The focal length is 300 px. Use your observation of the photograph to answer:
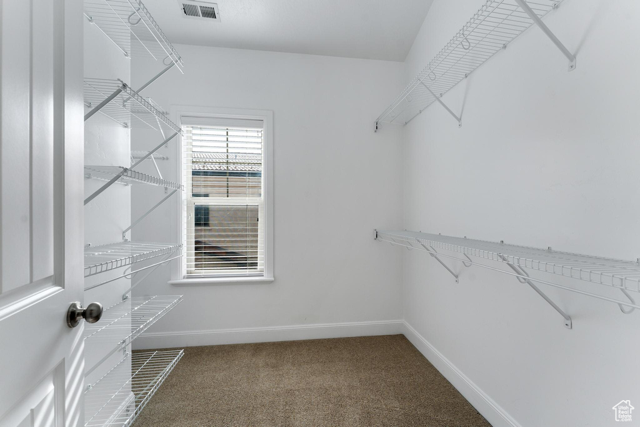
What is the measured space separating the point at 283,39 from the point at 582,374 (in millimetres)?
2713

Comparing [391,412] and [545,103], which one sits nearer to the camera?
[545,103]

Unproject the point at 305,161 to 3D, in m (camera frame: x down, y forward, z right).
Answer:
(-0.45, 2.60, -0.12)

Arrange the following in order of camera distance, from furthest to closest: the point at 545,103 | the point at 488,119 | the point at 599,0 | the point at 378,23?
the point at 378,23 → the point at 488,119 → the point at 545,103 → the point at 599,0

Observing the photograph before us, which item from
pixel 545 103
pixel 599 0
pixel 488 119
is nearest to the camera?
pixel 599 0

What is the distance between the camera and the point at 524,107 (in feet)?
4.54

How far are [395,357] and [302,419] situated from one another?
0.93 metres

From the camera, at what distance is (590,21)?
1.08 meters

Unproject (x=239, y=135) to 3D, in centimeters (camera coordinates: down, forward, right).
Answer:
(-68, 260, -70)

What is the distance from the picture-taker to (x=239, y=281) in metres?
2.52

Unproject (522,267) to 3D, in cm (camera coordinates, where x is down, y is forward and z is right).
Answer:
(24, 132, 89)

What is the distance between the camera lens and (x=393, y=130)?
2697mm

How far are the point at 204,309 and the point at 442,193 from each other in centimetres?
208

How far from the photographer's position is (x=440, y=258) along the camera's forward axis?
2.08m

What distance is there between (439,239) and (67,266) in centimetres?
166

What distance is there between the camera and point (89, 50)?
1.20 meters

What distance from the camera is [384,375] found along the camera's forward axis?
6.69ft

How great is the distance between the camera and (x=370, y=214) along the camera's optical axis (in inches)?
105

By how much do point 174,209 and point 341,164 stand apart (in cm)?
146

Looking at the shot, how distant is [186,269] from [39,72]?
7.12 feet

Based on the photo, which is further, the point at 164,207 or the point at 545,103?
the point at 164,207

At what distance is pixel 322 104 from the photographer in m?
2.61

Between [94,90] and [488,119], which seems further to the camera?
[488,119]
